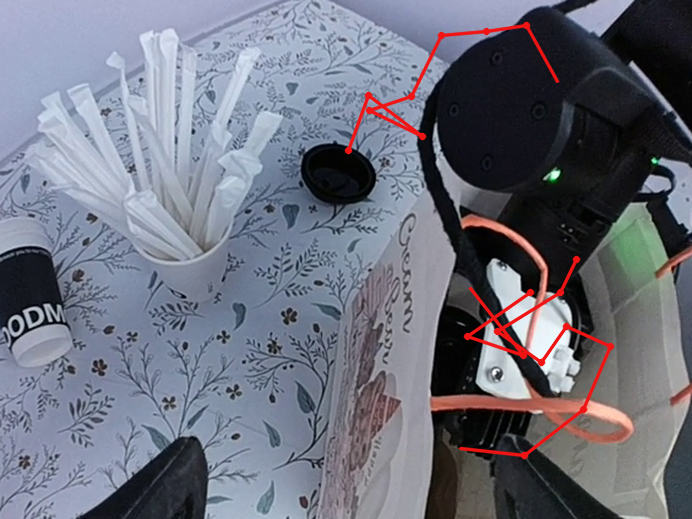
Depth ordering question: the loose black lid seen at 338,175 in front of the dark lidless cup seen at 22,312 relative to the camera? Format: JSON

{"result": false}

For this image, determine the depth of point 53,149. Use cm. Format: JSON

{"result_cm": 20.0}

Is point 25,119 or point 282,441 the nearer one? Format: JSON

{"result": "point 282,441"}

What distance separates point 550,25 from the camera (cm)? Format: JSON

{"result_cm": 11.1}

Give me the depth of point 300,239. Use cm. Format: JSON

{"result_cm": 45.3}

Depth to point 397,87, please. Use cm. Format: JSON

{"result_cm": 61.5}

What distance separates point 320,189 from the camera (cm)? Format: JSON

{"result_cm": 46.0}

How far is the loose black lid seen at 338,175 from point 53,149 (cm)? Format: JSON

{"result_cm": 34.5}

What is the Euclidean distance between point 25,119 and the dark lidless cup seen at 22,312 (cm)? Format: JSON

{"result_cm": 32.3}

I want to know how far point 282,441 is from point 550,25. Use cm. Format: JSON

{"result_cm": 36.3}

